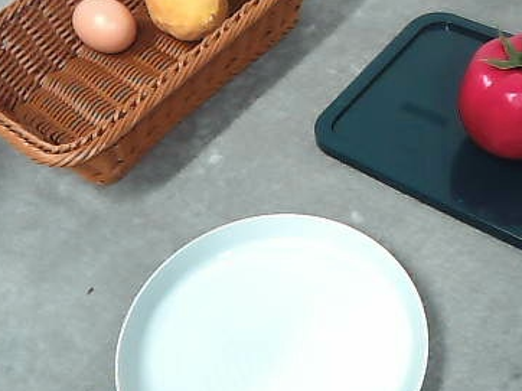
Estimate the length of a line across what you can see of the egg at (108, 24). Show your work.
True size ≈ 5.2 cm
Edge pixels: (72, 24), (136, 24)
Size in the image = 136 − 72 = 64 px
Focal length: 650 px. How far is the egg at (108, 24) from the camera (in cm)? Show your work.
Distance from the camera = focal length × true size / size in the image = 650 × 5.2 / 64 = 52.8 cm
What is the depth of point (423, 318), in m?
0.370
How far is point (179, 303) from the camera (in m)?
0.422
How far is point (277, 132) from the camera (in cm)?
49.5
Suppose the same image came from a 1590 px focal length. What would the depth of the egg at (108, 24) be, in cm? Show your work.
Distance from the camera = focal length × true size / size in the image = 1590 × 5.2 / 64 = 129.2 cm
